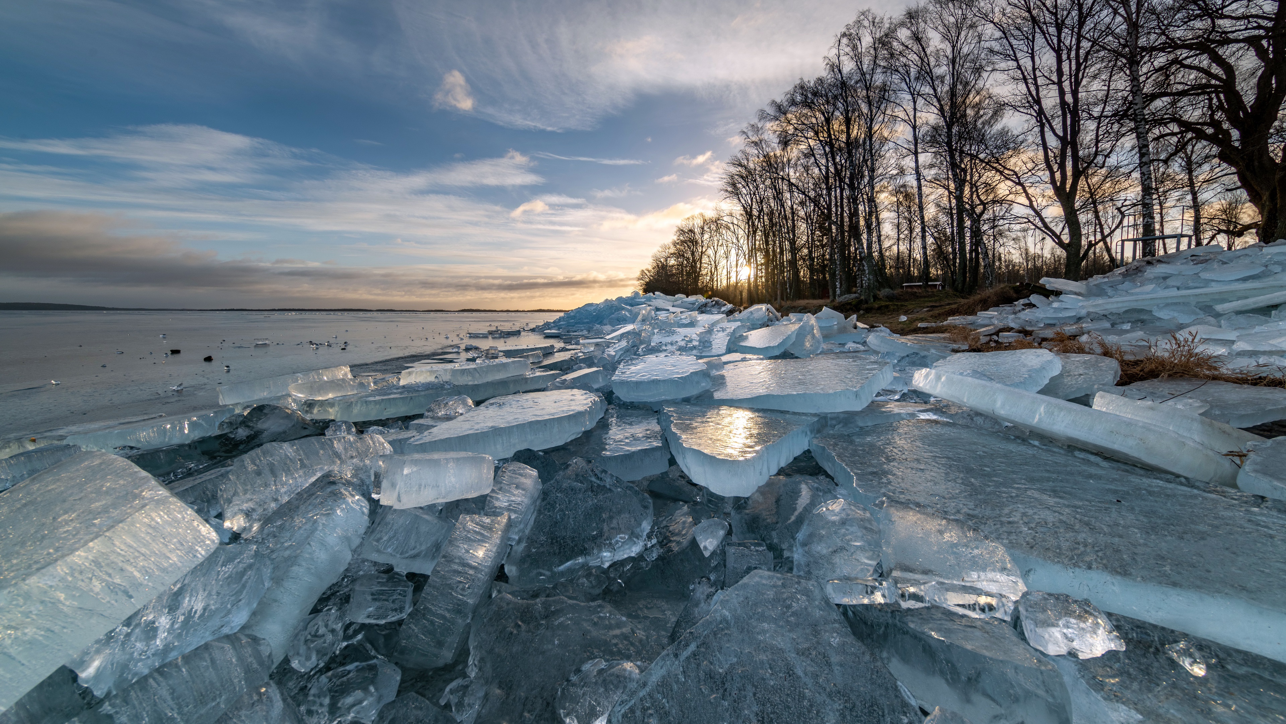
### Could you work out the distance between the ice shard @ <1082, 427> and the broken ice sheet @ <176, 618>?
222.6 centimetres.

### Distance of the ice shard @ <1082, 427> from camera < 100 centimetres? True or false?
False.

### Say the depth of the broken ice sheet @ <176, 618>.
90.5 centimetres.

